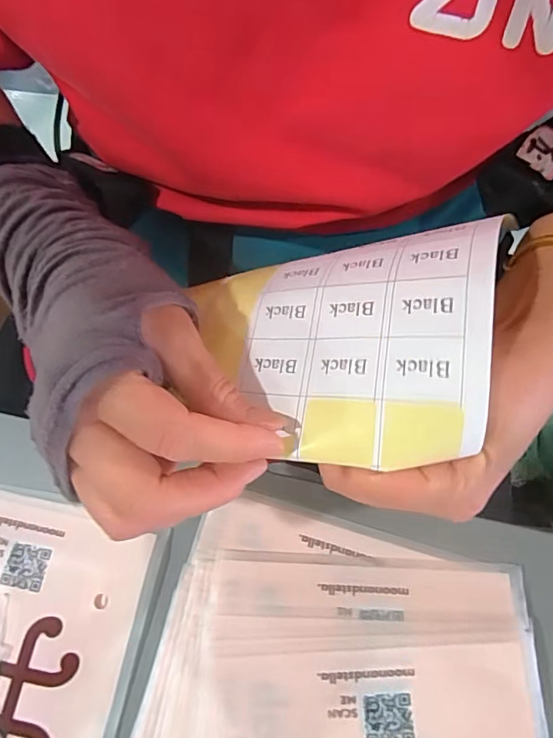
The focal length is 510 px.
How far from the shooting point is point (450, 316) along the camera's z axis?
0.672 feet

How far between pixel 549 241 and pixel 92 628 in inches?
12.28

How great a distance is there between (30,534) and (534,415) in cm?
26.7

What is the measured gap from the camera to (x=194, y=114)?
0.806 feet

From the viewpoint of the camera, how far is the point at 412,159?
24.3 cm

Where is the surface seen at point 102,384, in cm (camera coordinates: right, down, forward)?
(-6.0, 0.5, 17.9)

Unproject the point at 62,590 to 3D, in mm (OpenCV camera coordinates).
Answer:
(-116, 120, 278)

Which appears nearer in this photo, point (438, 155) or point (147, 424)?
point (147, 424)

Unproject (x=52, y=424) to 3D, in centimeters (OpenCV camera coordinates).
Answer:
(-8.1, 2.0, 18.5)

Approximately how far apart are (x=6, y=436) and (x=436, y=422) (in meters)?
0.746

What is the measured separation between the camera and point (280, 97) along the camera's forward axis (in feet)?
0.759

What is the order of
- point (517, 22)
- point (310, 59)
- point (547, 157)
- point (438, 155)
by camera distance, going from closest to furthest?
point (517, 22)
point (310, 59)
point (438, 155)
point (547, 157)

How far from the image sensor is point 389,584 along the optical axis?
26.8 centimetres

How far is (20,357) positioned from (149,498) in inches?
10.95

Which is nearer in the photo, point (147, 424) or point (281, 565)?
point (147, 424)

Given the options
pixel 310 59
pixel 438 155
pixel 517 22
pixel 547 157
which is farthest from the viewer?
pixel 547 157

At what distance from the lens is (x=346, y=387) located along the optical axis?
8.42 inches

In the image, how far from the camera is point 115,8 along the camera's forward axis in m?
0.206

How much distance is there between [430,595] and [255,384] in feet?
0.474

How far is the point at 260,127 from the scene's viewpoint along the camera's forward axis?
0.809 ft

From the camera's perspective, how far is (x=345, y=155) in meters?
0.251

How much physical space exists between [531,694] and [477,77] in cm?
27.3

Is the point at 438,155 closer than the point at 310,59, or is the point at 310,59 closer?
the point at 310,59
